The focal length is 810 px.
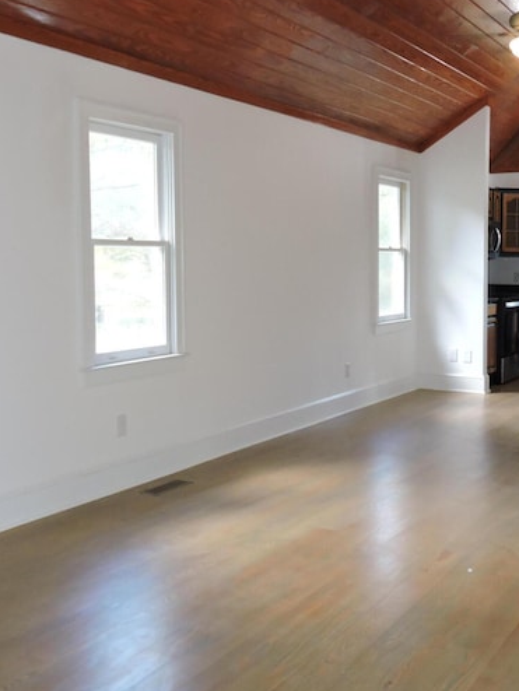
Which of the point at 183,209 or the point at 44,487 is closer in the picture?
the point at 44,487

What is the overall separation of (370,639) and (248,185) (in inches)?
135

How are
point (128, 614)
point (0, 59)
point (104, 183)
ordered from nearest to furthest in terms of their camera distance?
1. point (128, 614)
2. point (0, 59)
3. point (104, 183)

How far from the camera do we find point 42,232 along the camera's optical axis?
3.99 metres

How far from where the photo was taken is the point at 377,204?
23.0 feet

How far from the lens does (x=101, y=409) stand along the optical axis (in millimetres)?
4398

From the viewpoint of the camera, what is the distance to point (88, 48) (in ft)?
13.6

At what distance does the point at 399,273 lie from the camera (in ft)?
25.3

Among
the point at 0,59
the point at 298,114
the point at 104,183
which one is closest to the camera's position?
the point at 0,59

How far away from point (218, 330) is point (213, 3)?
1994 millimetres

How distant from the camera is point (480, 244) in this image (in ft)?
24.6

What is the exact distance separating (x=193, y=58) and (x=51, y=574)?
2.95 meters

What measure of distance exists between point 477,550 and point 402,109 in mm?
4292

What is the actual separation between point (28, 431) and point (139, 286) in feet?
3.61

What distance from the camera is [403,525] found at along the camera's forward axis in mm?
3879

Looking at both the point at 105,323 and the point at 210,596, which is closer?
the point at 210,596

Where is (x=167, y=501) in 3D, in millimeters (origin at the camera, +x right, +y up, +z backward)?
(-482, -818, -4334)

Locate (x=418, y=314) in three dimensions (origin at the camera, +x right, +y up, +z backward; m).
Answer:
(1.58, 0.31, -7.88)

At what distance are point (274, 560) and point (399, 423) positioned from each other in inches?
118

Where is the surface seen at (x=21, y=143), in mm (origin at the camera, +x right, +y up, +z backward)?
(-1120, 958, -3853)

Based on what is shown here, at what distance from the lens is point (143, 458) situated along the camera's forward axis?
15.4 feet

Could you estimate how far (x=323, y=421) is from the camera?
20.8ft

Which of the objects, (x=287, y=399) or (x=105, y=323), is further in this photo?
(x=287, y=399)
